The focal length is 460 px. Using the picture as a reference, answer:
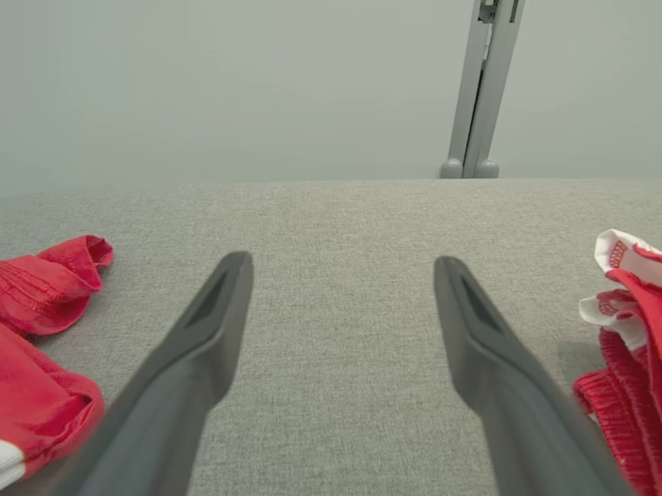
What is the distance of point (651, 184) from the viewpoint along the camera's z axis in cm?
45.3

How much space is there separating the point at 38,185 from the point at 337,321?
720 millimetres

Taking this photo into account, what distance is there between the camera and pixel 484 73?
0.721 metres

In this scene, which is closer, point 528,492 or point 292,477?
point 528,492

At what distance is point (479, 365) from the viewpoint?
3.24 inches

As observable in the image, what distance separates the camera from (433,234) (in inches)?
13.74

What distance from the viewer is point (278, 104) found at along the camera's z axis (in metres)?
0.723

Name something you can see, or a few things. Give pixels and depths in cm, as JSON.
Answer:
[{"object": "metal post", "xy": [482, 56], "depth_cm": 70.6}]

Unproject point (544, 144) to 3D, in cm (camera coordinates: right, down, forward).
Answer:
(37.2, -18.1, 79.0)

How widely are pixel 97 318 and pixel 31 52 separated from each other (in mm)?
587

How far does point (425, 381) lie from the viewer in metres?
0.234

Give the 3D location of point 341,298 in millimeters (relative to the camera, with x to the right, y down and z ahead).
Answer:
(6, 31, 284)

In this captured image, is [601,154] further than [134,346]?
Yes

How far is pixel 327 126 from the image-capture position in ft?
2.454

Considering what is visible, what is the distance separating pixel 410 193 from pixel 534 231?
0.373 ft

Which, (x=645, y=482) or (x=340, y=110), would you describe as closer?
(x=645, y=482)

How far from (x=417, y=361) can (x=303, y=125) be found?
57.1cm

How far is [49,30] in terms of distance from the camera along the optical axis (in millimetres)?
634
